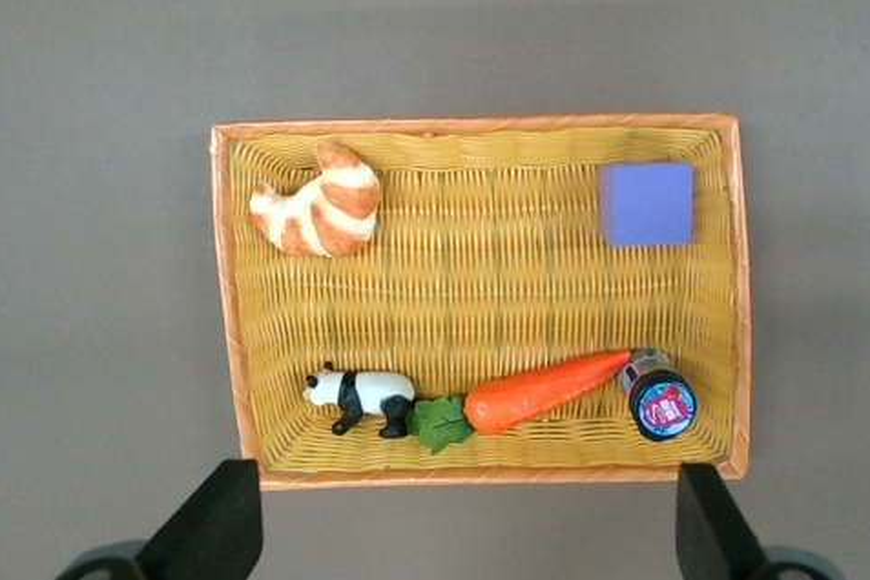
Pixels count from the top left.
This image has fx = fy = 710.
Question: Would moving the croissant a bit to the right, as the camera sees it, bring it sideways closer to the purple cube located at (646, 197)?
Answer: yes

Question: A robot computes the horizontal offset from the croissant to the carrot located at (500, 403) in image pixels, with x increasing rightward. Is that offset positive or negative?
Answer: positive

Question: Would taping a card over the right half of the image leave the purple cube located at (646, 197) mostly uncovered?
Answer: no

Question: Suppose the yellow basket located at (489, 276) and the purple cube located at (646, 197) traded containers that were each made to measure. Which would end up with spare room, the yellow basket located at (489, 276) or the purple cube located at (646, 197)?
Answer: the purple cube

